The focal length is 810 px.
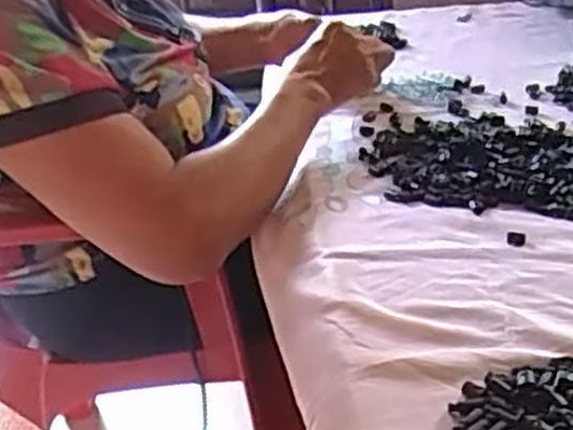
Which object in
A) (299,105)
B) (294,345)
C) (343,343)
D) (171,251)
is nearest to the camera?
(343,343)

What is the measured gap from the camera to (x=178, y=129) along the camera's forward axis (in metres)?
0.770

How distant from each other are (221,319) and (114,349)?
0.116 meters

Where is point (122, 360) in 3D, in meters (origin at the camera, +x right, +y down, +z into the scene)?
(-0.161, 0.146, 0.834)

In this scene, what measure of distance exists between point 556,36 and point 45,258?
721 millimetres

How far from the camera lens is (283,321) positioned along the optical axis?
2.000 feet

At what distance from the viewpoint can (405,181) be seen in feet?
2.334

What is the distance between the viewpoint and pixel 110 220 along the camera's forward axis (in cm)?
64.8

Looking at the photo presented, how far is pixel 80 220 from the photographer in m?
0.667

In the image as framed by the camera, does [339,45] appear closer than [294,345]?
No

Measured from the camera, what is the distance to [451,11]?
1186 mm

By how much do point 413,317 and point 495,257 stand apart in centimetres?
10.0

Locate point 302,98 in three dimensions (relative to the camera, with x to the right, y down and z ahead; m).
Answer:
(0.017, -0.107, 0.777)

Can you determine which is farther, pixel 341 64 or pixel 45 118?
pixel 341 64

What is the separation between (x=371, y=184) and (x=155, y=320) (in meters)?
0.264

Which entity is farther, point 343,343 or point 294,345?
point 294,345

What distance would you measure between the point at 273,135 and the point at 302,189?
0.053 m

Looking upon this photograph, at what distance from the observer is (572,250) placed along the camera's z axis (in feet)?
1.948

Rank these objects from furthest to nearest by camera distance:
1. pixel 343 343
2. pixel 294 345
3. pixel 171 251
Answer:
pixel 171 251 > pixel 294 345 > pixel 343 343

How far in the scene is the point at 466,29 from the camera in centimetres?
112.7

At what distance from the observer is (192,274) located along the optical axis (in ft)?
2.139

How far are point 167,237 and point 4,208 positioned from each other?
185 millimetres

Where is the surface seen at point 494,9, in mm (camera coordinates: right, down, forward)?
(302, -297, 1173)
